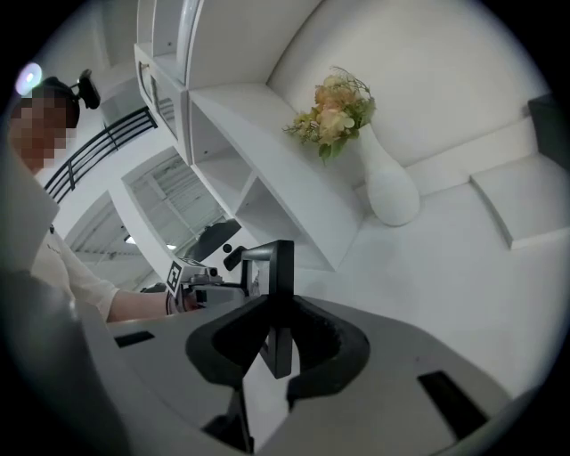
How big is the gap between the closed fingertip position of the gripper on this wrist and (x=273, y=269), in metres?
0.022

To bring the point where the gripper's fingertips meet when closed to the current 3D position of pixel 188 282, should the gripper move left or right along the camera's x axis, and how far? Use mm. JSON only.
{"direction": "left", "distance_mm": 165}

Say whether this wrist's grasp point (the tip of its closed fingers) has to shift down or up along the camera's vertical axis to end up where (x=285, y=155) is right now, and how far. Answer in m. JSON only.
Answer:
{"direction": "up", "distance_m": 0.203}

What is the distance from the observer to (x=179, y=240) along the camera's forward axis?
11.219ft

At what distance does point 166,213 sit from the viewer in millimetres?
2516

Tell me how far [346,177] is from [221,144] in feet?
1.461

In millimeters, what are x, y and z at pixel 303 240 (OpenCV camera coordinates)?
(80, 39, 509)

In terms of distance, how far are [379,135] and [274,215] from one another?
0.414 m

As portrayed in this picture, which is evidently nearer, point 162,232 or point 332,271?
point 332,271

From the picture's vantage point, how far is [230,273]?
721 millimetres

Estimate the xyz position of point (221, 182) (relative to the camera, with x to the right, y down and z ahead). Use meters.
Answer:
(-0.218, -0.170, 0.438)

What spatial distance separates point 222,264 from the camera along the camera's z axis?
711 millimetres

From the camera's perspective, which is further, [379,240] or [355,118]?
[379,240]

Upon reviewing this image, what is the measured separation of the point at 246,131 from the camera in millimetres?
217

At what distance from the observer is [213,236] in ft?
2.396

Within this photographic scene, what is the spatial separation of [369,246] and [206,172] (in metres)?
0.537

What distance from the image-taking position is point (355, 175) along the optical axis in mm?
325

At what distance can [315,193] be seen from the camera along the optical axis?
10.65 inches

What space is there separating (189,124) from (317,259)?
498 millimetres

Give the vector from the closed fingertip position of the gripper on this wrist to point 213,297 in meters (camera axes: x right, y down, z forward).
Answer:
(-0.103, 0.055, 0.079)

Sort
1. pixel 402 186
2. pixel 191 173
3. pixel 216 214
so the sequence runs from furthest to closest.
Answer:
pixel 216 214 > pixel 191 173 > pixel 402 186

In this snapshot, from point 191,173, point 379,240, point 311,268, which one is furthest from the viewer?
point 191,173

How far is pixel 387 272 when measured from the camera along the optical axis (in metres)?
0.175

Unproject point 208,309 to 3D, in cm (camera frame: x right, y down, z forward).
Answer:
(-4.7, 5.1, 7.1)

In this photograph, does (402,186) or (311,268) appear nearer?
(402,186)

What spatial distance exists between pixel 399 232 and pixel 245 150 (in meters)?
0.329

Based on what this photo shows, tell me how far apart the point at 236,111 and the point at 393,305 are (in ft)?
1.385
